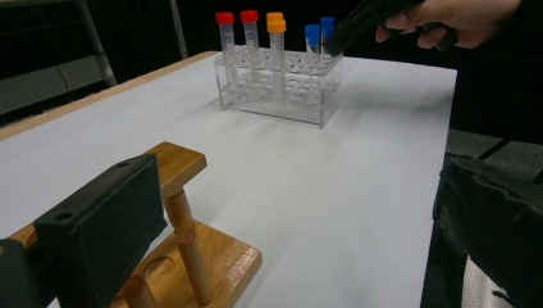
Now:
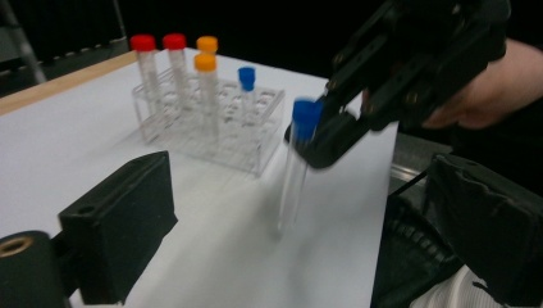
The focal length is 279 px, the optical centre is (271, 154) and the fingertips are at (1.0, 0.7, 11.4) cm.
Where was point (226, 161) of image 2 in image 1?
[292, 114]
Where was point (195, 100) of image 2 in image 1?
[265, 64]
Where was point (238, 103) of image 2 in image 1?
[303, 63]
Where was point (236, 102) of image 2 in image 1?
[301, 62]
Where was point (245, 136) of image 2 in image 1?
[309, 89]
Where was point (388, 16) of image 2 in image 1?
out of view
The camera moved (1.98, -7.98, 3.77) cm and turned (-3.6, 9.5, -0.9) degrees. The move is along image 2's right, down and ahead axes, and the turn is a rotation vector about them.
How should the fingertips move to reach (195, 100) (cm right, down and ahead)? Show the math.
In image 1: (265, 64)
Lens distortion: small
With the camera's turn undone = (265, 64) rotated by (3.6, -9.5, 0.9) degrees = (219, 42)
Disparity in y = 42 − 100 = -58 px
Pixels from centre = 42 − 154 = -112 px
Depth = (focal length × move down − pixels from centre × move ahead) ÷ disparity = (279 × (-7.98) − (-112) × 3.77) ÷ (-58) = (-2226.42 − (-422.24)) ÷ (-58) = -1804.18 ÷ (-58) = 31.1 cm
Right of the camera = (x − centre x) × depth ÷ focal length = (195 − 271) × 31.1 ÷ 279 = -8.5 cm
Down from the camera = (y − centre y) × depth ÷ focal length = (100 − 154) × 31.1 ÷ 279 = -6.0 cm
From the fingertips = (right, down, depth) − fingertips = (-8.5, -6.0, 31.1) − (1.0, 0.7, 11.4) = (-9.5, -6.7, 19.7) cm
Is that point where the fingertips would close? no
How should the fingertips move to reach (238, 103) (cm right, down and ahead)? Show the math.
In image 1: (303, 63)
Lens distortion: small
With the camera's turn undone = (303, 63) rotated by (3.6, -9.5, 0.9) degrees = (258, 44)
Disparity in y = 44 − 103 = -59 px
Pixels from centre = 44 − 154 = -110 px
Depth = (focal length × move down − pixels from centre × move ahead) ÷ disparity = (279 × (-7.98) − (-110) × 3.77) ÷ (-59) = (-2226.42 − (-414.7)) ÷ (-59) = -1811.72 ÷ (-59) = 30.7 cm
Right of the camera = (x − centre x) × depth ÷ focal length = (238 − 271) × 30.7 ÷ 279 = -3.6 cm
Down from the camera = (y − centre y) × depth ÷ focal length = (103 − 154) × 30.7 ÷ 279 = -5.6 cm
From the fingertips = (right, down, depth) − fingertips = (-3.6, -5.6, 30.7) − (1.0, 0.7, 11.4) = (-4.6, -6.3, 19.3) cm
Is that point where the fingertips would close? no
